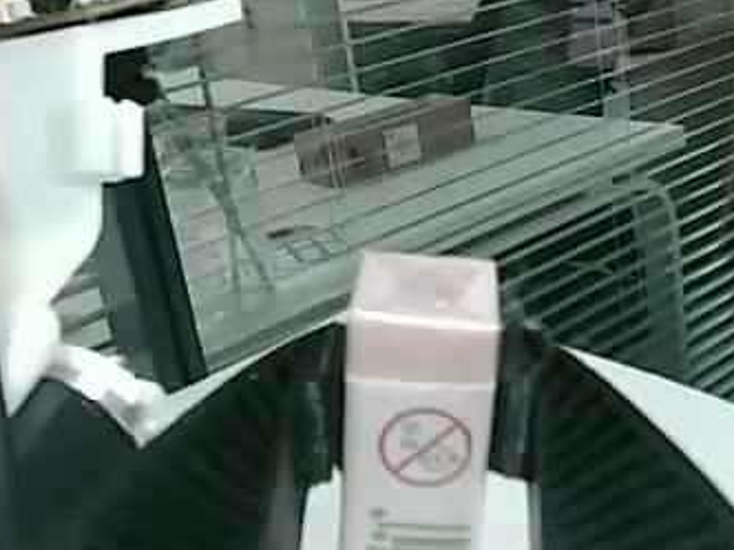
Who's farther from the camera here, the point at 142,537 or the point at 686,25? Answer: The point at 686,25, by depth.
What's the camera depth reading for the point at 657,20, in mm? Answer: 1088mm or so.
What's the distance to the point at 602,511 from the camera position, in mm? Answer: Its depth is about 96mm.
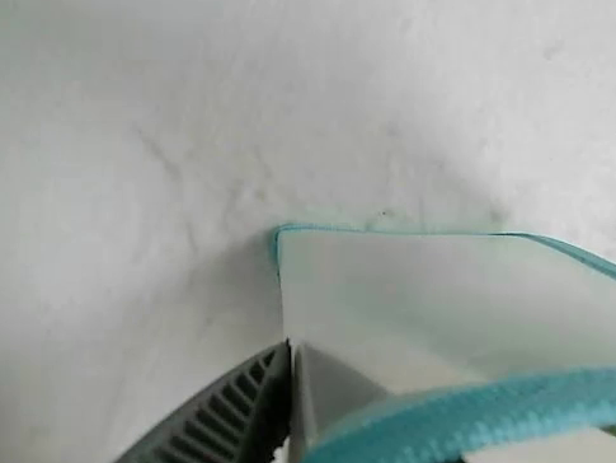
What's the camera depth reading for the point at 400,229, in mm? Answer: 269mm or so.
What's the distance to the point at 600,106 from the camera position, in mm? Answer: Its depth is about 266mm.
